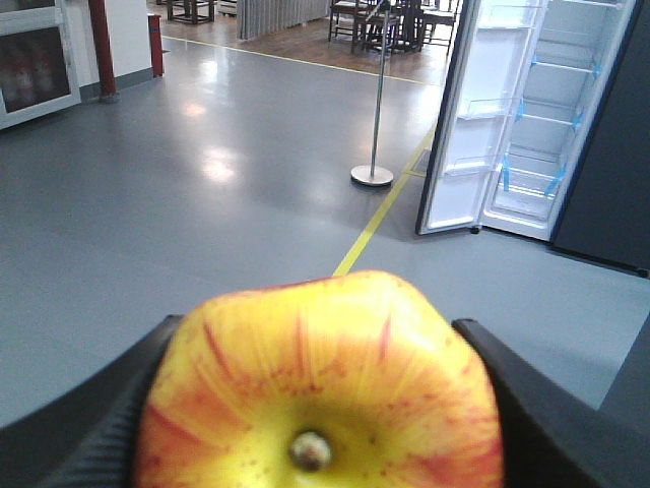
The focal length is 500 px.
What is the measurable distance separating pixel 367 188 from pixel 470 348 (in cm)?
298.7

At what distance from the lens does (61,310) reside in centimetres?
192.3

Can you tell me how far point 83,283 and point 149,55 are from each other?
3.08 m

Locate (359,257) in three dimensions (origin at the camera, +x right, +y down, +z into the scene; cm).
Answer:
(17.4, 14.2, 237.3)

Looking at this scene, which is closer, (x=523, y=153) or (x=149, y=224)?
(x=149, y=224)

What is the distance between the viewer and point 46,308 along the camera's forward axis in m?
1.93

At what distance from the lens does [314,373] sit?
0.08m

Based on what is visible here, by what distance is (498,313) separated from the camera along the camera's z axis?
209.4cm

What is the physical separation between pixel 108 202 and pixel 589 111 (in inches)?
94.84

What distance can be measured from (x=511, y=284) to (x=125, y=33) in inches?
142.24

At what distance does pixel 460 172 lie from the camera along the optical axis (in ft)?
7.75

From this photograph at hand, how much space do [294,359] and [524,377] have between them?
43 mm

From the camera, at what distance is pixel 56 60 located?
3.48 meters

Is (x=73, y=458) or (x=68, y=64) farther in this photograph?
(x=68, y=64)

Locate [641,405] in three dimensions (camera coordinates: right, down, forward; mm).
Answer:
(706, 393, 1116)

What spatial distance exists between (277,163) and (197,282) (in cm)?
136.7

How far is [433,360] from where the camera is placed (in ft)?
0.28

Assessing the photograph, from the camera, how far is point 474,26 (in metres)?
2.00

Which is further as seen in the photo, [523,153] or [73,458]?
[523,153]

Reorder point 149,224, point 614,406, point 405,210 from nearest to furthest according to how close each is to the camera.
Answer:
point 614,406 → point 149,224 → point 405,210

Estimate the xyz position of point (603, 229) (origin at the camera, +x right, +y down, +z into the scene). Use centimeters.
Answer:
(134.0, 0.7, 240.6)

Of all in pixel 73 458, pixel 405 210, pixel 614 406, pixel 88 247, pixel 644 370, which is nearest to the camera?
pixel 73 458

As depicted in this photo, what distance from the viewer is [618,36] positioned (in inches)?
82.98
